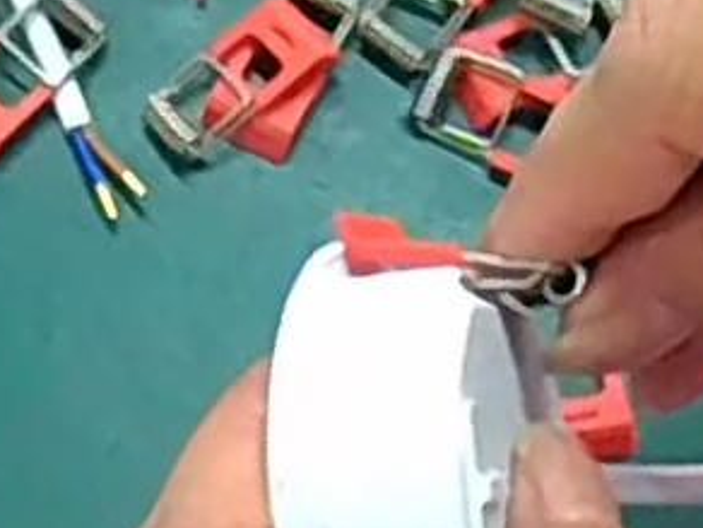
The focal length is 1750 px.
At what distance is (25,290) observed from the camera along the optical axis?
32.2 cm

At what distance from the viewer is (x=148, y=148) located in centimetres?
33.2

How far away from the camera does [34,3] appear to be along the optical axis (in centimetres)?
33.8

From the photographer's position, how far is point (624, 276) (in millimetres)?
227

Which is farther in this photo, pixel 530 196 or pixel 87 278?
pixel 87 278

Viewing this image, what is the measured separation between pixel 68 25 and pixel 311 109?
50 millimetres

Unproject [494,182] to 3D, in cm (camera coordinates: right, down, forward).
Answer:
(2.7, -1.5, 33.4)

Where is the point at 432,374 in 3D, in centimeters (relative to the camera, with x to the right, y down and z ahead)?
(1.0, 1.4, 22.0)

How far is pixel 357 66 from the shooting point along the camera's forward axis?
34.1cm

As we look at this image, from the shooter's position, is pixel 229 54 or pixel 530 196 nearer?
pixel 530 196

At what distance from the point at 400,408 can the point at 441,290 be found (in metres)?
0.02

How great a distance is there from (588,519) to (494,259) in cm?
3.6

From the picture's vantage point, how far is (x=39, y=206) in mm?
327

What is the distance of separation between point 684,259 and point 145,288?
12.6 centimetres

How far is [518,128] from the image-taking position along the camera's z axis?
1.111ft

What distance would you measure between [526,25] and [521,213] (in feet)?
0.39

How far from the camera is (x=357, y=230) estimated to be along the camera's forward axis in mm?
244

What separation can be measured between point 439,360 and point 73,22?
14.5 centimetres

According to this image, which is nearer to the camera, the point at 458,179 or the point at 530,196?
the point at 530,196

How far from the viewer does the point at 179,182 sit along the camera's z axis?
33.1 centimetres

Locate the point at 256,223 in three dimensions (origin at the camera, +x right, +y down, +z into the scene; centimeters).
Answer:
(-1.8, -0.8, 33.2)
